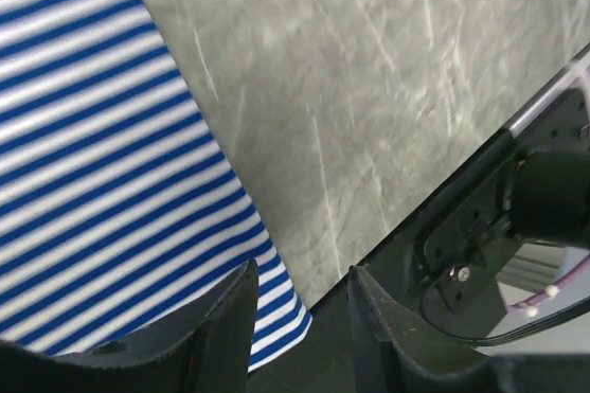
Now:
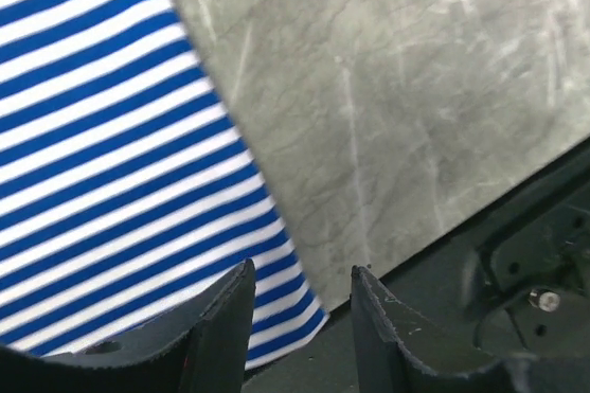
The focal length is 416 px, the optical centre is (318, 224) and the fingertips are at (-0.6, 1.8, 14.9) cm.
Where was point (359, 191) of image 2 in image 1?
[329, 207]
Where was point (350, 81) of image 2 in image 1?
[317, 125]
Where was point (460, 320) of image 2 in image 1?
[407, 298]
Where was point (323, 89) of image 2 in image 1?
[299, 132]
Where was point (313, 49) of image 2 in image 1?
[289, 103]
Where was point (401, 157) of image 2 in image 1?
[356, 179]
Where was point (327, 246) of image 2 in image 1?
[308, 253]
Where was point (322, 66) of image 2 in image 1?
[297, 115]
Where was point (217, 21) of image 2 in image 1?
[219, 86]
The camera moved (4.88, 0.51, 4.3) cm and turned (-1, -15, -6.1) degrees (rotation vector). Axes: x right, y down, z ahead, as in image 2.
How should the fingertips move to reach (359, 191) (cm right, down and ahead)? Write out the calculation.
Same point in image 1: (329, 207)
Lens distortion: small
Without the rotation = (329, 207) rotated by (1, 15, 6.1) degrees = (443, 206)
Shift in x = 443 − 359 = 84 px
Pixels from centre = 443 − 318 = 125 px
Depth = (focal length × move right − pixels from centre × move ahead) ÷ shift = (416 × 4.88 − 125 × 4.3) ÷ 84 = (2030.08 − 537.5) ÷ 84 = 1492.58 ÷ 84 = 17.8 cm
Right of the camera = (x − centre x) × depth ÷ focal length = (359 − 318) × 17.8 ÷ 416 = 1.8 cm
Down from the camera = (y − centre y) × depth ÷ focal length = (191 − 224) × 17.8 ÷ 416 = -1.4 cm
Offset = (right, down, depth) − fingertips = (1.8, -1.4, 17.8) − (-0.6, 1.8, 14.9) = (2.4, -3.2, 2.9) cm
If I closed now, would that point be between the fingertips? no
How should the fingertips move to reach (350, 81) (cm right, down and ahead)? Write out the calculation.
Same point in image 1: (317, 125)
Lens distortion: small
Without the rotation = (317, 125) rotated by (1, 15, 6.1) degrees = (440, 120)
Shift in x = 440 − 350 = 90 px
Pixels from centre = 440 − 318 = 122 px
Depth = (focal length × move right − pixels from centre × move ahead) ÷ shift = (416 × 4.88 − 122 × 4.3) ÷ 90 = (2030.08 − 524.6) ÷ 90 = 1505.48 ÷ 90 = 16.7 cm
Right of the camera = (x − centre x) × depth ÷ focal length = (350 − 318) × 16.7 ÷ 416 = 1.3 cm
Down from the camera = (y − centre y) × depth ÷ focal length = (81 − 224) × 16.7 ÷ 416 = -5.7 cm
Offset = (right, down, depth) − fingertips = (1.3, -5.7, 16.7) − (-0.6, 1.8, 14.9) = (1.9, -7.5, 1.8) cm
If I closed now, would that point be between the fingertips? no
